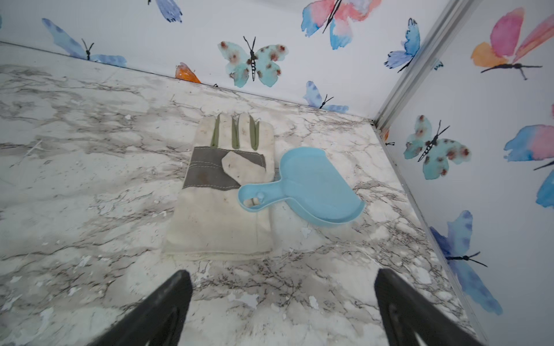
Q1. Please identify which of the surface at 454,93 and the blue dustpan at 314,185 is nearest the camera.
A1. It looks like the blue dustpan at 314,185 is nearer.

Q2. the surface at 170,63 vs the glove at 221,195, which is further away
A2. The surface at 170,63.

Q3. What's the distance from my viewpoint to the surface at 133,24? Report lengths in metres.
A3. The camera is 0.395 m from the surface at 133,24.

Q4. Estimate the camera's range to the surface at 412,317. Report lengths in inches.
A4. Somewhere near 2.9 in.

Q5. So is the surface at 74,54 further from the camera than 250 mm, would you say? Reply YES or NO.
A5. YES

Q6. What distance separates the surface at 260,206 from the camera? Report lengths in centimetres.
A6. About 24.7 cm.

